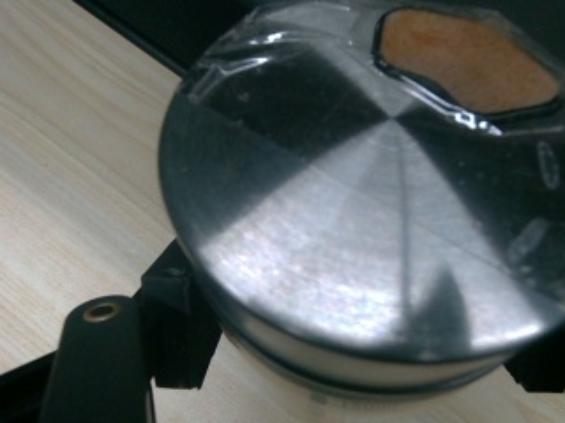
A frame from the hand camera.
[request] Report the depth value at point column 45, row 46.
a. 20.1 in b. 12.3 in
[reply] b.
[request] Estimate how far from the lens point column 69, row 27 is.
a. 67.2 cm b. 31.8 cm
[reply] b.
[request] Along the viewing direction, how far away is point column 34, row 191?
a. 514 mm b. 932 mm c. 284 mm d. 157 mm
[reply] c.
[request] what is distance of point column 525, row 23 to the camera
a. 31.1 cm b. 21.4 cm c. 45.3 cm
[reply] a.
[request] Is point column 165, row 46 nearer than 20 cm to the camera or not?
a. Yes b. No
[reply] b.
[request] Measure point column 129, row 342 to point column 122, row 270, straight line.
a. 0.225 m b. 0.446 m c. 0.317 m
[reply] a.
